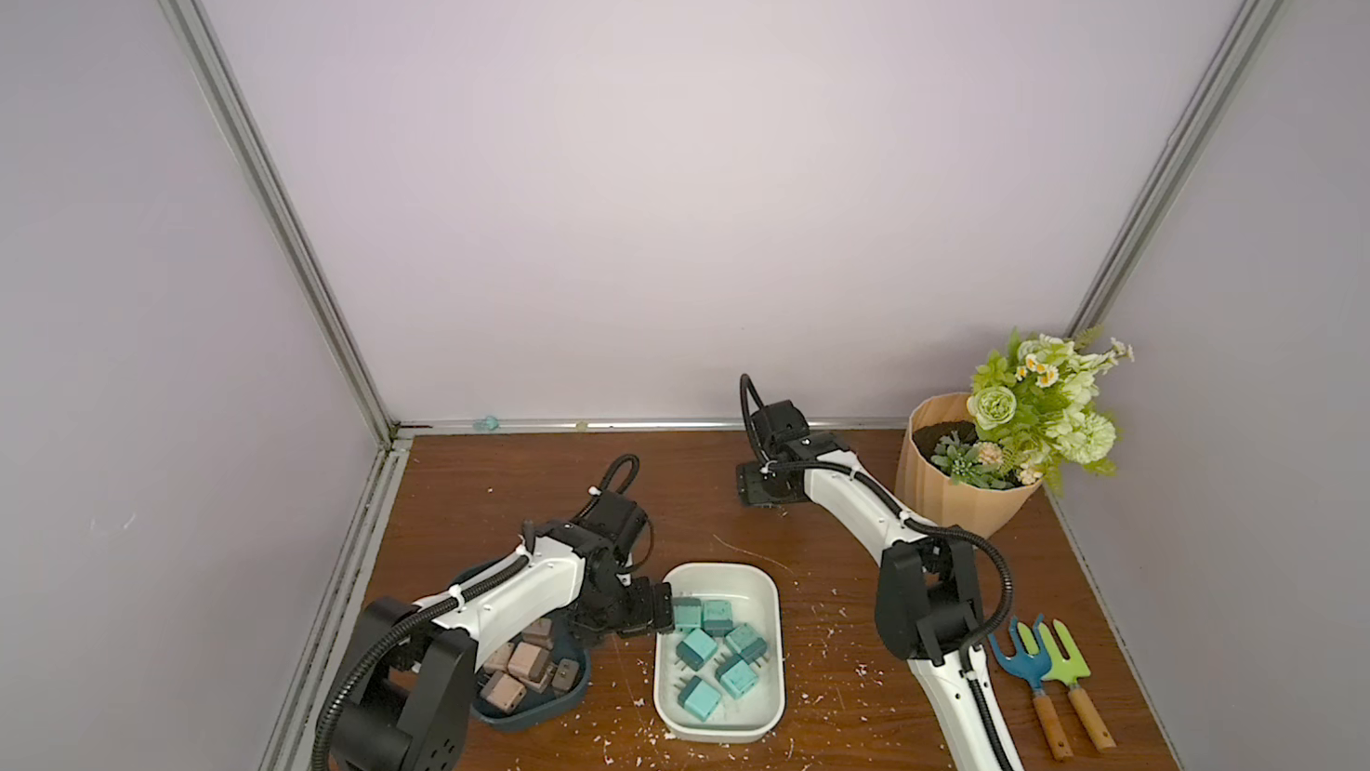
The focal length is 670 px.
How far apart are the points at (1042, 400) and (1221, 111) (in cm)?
40.0
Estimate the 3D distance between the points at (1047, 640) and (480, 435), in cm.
98.5
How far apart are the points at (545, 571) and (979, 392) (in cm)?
62.0
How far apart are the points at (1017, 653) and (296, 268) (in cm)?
117.0
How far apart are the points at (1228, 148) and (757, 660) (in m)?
0.873
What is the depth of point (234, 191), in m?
0.886
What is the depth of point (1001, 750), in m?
0.673
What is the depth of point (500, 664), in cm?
90.7
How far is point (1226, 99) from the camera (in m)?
0.808
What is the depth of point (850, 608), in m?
0.993
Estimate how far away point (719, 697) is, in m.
0.890
